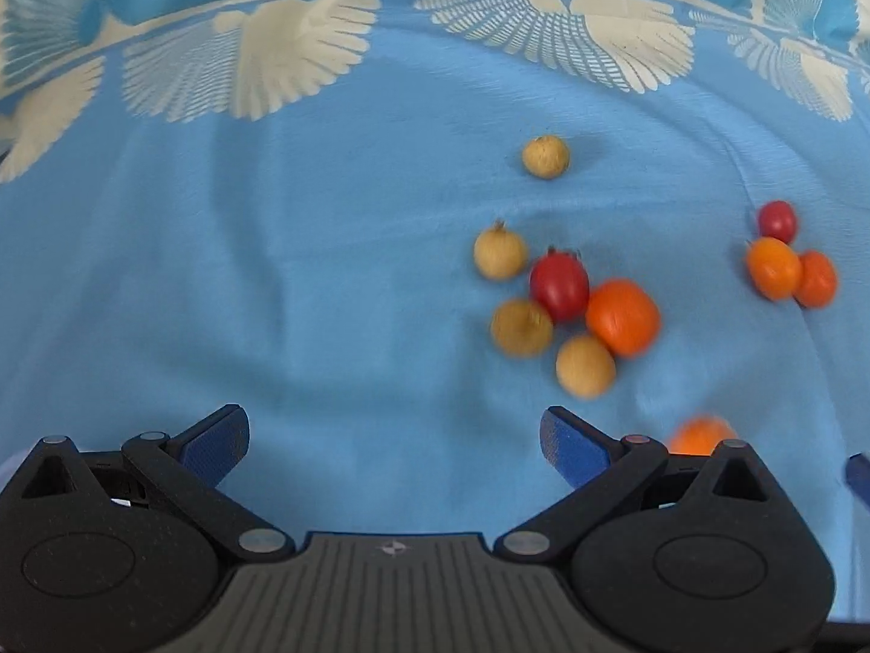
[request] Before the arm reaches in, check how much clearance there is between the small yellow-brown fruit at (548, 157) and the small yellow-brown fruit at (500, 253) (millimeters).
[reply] 44 millimetres
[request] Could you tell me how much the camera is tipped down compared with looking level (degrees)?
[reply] 70°
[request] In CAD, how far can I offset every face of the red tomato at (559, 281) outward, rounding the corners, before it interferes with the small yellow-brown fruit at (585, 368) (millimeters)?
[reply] 11 millimetres
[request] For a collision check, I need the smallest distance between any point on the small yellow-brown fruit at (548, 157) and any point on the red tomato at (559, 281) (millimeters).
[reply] 53 millimetres
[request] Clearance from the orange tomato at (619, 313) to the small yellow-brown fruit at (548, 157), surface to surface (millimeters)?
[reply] 75 millimetres
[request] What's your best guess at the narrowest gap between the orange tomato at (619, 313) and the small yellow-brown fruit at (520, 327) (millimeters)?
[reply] 17 millimetres
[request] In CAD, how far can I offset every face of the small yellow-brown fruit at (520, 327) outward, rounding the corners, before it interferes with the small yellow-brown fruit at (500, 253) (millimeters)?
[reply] 18 millimetres
